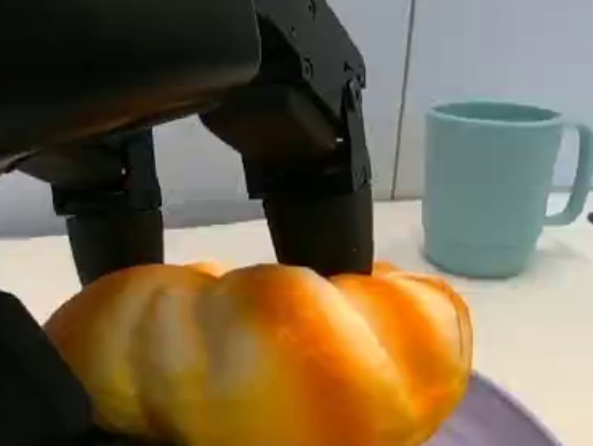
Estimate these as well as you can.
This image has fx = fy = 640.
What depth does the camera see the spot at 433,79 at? ~46.0cm
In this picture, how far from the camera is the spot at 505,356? ~28.7cm
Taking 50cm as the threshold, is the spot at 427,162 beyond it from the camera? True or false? false
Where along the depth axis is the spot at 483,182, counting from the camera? ~34.6cm
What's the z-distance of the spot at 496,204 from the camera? ~34.9cm
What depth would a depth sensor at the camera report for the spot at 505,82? ~47.2cm
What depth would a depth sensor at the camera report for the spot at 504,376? ~27.3cm
